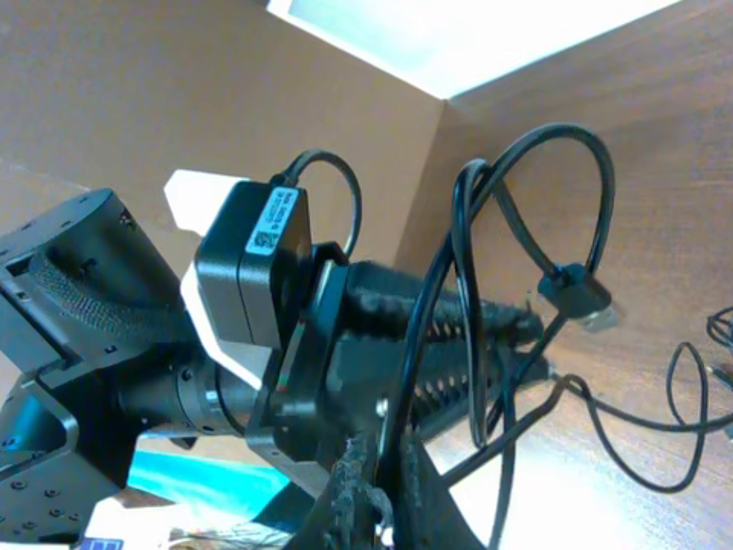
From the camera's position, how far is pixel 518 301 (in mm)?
651

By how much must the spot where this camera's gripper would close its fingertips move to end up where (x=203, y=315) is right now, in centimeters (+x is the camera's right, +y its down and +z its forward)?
(-6.0, -2.1, 7.8)

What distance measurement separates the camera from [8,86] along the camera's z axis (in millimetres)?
793

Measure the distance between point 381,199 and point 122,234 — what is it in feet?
2.677

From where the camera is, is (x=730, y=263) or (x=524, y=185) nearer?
(x=730, y=263)

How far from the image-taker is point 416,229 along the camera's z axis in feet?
3.217

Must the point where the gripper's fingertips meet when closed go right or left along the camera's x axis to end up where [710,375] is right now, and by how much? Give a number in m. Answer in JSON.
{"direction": "right", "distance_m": 0.289}

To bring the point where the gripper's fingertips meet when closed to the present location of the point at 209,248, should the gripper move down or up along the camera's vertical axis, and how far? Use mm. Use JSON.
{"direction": "up", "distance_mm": 43}

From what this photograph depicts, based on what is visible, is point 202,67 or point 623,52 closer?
point 623,52

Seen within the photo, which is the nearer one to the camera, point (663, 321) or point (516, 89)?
point (663, 321)

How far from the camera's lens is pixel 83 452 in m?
0.223

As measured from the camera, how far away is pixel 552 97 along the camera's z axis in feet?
2.342

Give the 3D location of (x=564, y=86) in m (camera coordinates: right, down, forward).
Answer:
(0.286, -0.273, 0.699)

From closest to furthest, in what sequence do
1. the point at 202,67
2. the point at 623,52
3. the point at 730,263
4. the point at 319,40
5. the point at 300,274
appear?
the point at 300,274 < the point at 730,263 < the point at 623,52 < the point at 202,67 < the point at 319,40

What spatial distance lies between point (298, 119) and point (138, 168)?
0.294 meters

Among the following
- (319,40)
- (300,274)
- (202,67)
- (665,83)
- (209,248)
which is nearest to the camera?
(209,248)

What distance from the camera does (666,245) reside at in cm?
47.7

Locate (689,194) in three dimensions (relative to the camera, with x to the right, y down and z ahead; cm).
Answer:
(31.9, -7.9, 47.1)

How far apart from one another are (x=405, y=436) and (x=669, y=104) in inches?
22.99

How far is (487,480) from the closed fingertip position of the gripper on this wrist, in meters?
0.578

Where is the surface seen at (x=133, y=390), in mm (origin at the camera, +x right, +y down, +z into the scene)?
(-108, 54, 237)

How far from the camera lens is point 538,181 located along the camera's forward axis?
0.690 metres

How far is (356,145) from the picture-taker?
98.3 centimetres

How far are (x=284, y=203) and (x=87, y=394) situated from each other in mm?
144

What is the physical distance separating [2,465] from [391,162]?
867 mm

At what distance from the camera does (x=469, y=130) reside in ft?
2.974

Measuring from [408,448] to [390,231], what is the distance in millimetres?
949
